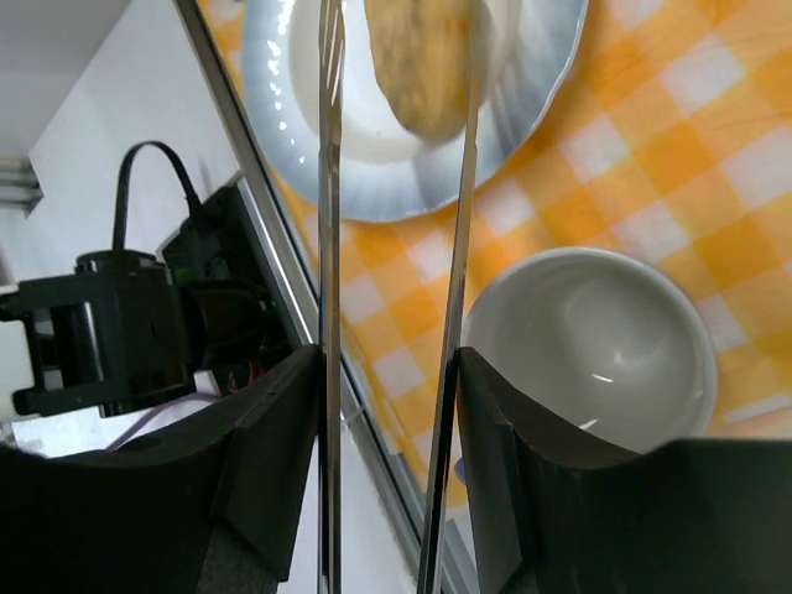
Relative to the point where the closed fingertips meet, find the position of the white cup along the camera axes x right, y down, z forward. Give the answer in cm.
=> [8.9, -0.3, 7.3]
